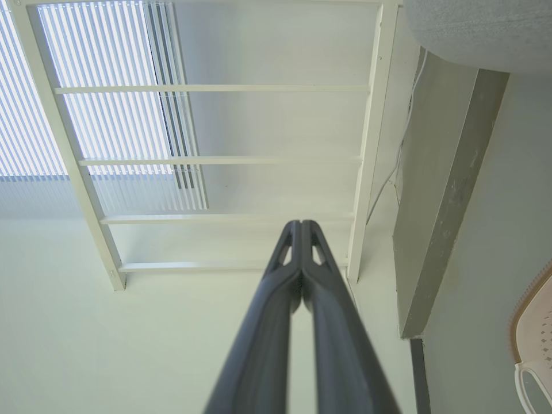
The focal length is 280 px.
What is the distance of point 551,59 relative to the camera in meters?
0.176

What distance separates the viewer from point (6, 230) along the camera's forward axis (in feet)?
3.655

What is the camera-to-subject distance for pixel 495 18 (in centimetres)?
19.6

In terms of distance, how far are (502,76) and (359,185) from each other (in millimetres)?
422

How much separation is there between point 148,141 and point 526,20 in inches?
35.16

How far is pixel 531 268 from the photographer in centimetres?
50.9

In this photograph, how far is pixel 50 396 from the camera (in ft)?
3.048

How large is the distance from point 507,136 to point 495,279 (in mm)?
320

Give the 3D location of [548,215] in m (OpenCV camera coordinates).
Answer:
(0.495, 0.016, 0.469)

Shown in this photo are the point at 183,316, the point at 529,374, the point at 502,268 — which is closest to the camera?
the point at 529,374

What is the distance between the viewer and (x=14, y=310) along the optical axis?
1.024 m

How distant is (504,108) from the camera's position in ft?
1.862

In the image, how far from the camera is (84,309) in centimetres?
101.9

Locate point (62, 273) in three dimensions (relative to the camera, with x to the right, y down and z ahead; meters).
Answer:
(-0.789, 0.248, 1.063)

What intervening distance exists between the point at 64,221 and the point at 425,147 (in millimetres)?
1315

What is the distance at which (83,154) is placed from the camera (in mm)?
845

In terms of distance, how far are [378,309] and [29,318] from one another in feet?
4.082

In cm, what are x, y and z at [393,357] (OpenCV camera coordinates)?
(40.6, 52.4, 94.6)

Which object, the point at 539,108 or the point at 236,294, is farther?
the point at 236,294

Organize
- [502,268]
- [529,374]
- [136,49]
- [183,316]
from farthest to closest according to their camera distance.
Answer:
[183,316] → [136,49] → [502,268] → [529,374]

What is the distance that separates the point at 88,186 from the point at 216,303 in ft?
1.825

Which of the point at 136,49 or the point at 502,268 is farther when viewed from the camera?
the point at 136,49

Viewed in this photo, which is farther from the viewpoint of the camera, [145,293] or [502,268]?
[145,293]
